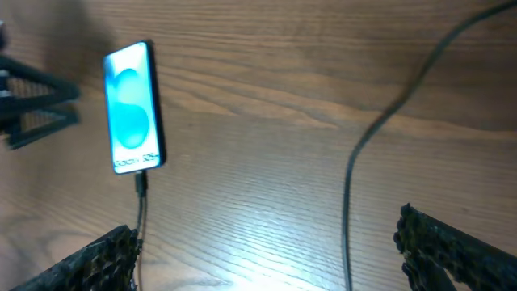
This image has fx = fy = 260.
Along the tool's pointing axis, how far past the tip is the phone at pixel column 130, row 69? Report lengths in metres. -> 0.254
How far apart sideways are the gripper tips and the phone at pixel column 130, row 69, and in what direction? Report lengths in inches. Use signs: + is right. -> -6.1
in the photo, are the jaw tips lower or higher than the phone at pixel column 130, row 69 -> lower
